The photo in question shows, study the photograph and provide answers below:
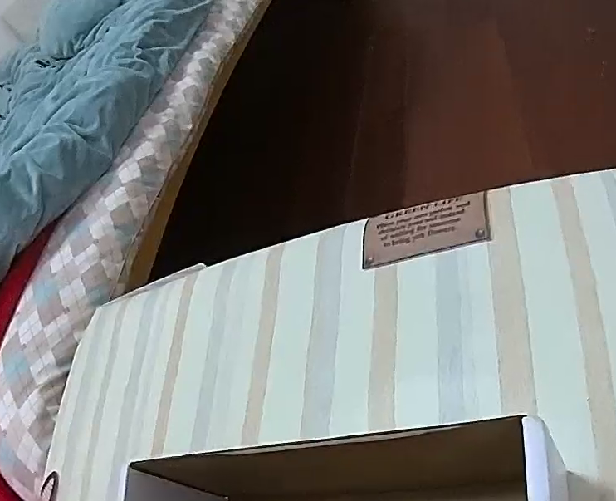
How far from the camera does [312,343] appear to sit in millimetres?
282

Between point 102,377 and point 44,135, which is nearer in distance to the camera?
point 102,377

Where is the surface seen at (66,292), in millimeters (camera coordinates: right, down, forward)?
(-273, 30, 532)

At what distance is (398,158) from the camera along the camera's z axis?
1.057 meters

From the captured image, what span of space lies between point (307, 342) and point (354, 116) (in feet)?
3.424

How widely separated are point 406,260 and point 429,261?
0.015m

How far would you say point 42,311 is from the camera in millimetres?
511

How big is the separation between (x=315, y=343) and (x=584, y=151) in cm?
76.1

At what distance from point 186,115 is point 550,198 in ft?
2.032

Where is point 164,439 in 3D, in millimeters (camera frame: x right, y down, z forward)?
(-97, 116, 308)

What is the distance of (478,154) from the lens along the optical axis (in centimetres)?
94.5

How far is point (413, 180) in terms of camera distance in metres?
0.991

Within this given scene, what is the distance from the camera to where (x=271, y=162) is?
1.312m

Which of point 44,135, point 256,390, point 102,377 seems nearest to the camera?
point 256,390

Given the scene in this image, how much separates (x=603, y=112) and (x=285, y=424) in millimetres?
901

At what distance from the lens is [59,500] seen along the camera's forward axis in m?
0.348

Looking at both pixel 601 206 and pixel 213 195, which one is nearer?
pixel 601 206

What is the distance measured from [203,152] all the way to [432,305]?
143.3cm

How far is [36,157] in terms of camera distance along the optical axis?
22.34 inches

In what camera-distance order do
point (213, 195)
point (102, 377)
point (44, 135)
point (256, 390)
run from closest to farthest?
1. point (256, 390)
2. point (102, 377)
3. point (44, 135)
4. point (213, 195)

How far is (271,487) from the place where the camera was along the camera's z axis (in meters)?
0.211

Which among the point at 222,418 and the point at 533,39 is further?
the point at 533,39

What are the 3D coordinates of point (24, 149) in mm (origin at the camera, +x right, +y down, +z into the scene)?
(-364, -151, 580)
